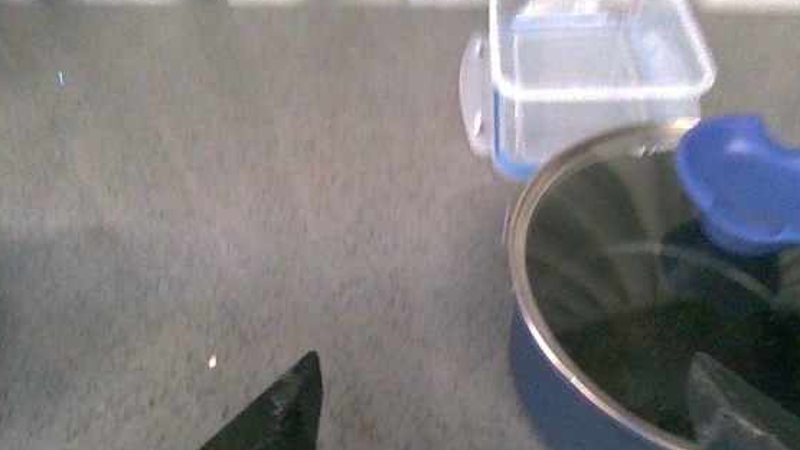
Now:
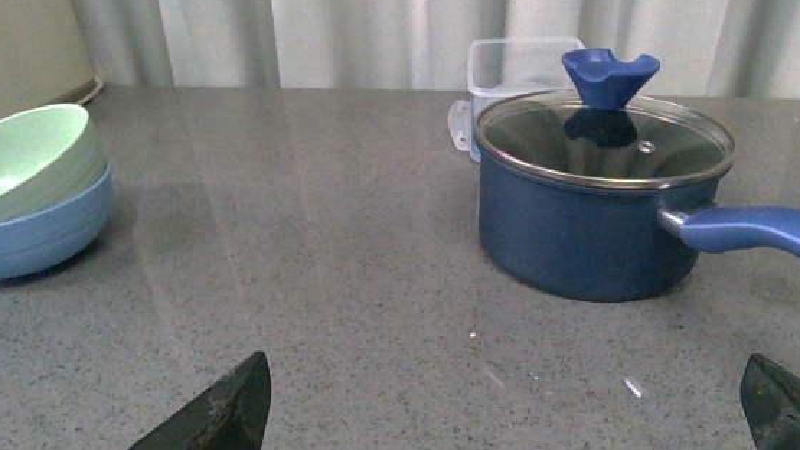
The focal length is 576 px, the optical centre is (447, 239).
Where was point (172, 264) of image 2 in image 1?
[65, 426]
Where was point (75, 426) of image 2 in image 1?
out of view
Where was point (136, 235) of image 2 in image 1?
[17, 353]
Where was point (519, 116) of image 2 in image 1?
[583, 216]
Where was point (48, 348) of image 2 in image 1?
out of view
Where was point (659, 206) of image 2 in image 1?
out of view
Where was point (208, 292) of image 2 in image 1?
out of view
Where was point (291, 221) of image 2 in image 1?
[238, 317]
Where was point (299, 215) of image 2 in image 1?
[249, 302]
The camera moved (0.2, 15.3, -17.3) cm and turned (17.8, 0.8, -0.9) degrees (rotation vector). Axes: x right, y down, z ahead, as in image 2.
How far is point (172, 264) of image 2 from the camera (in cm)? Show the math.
Same point in image 1: (65, 426)
Lens distortion: small
Without the rotation = (65, 426) rotated by (-17.8, -0.8, 0.9) degrees = (-19, 650)
Shift in y = 650 - 264 = 386 px
Pixels from centre = 650 - 239 = 411 px
Depth = (focal length × move down - pixels from centre × move ahead) / shift = (576 × 15.3 - 411 × (-17.3)) / 386 = (8812.8 - (-7110.3)) / 386 = 15923.1 / 386 = 41.3 cm
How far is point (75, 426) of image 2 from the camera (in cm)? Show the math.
Same point in image 1: out of view, so can't triangulate
Estimated depth ≈ 28.6 cm
